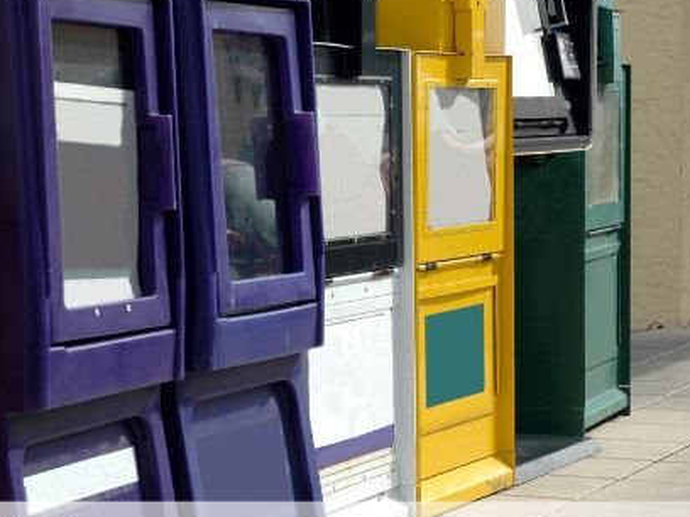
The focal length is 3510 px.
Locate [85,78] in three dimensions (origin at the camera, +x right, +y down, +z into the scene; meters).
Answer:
(-0.55, -0.38, 7.49)

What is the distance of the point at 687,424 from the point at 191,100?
20.8ft

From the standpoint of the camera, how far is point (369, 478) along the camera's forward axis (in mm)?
10178

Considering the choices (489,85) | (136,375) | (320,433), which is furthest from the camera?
(489,85)

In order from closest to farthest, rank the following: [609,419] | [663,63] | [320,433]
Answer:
[320,433], [609,419], [663,63]

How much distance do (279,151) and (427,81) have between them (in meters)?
1.82

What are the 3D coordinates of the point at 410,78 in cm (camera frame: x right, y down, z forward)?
(19, -53, 1036)

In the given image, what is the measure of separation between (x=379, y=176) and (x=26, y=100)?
333cm

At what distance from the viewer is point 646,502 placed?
11235 millimetres

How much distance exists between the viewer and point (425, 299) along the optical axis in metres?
10.6

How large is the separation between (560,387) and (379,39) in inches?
98.7

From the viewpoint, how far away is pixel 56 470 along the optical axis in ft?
24.0

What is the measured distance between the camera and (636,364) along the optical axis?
1725cm

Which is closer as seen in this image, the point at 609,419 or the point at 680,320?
the point at 609,419

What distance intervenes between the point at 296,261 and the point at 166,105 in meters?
1.07

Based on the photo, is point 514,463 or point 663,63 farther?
point 663,63

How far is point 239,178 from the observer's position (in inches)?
336

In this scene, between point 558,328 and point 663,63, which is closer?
point 558,328

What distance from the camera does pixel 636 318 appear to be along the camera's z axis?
1962 cm

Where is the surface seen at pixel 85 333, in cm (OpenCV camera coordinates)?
(-54, 16, 724)

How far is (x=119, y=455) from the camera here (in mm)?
7707

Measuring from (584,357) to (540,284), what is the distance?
0.32 m

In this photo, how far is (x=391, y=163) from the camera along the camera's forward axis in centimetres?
1030
